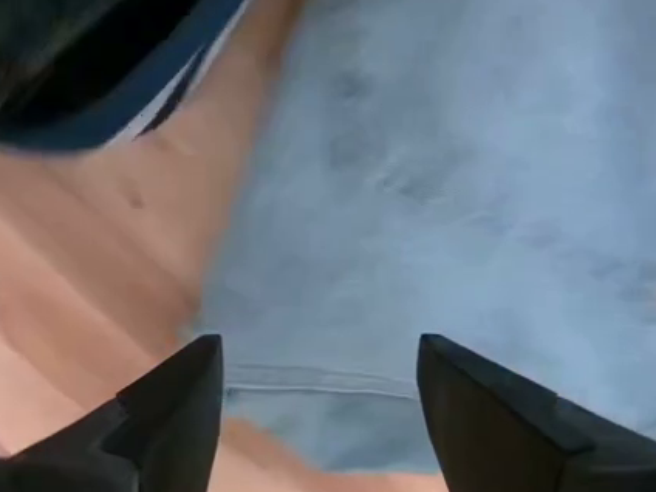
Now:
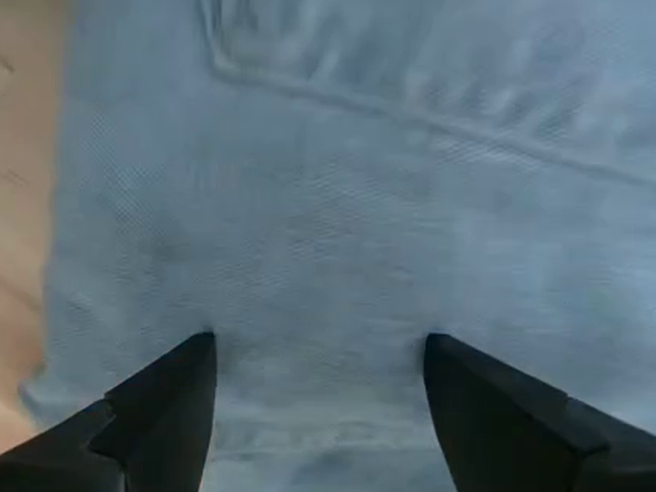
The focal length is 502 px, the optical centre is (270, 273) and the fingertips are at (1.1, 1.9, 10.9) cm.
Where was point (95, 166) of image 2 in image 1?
[260, 213]
